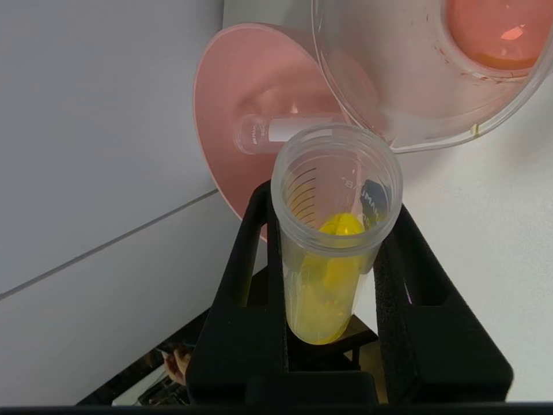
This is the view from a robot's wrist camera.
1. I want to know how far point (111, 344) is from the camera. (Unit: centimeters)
55.8 cm.
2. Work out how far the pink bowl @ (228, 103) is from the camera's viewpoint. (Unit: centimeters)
28.5 cm.
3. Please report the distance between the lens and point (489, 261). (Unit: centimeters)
24.1 cm.
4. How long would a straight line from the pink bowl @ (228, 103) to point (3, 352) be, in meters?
0.350 m.
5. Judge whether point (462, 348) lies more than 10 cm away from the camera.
No.
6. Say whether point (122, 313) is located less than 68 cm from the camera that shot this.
Yes.
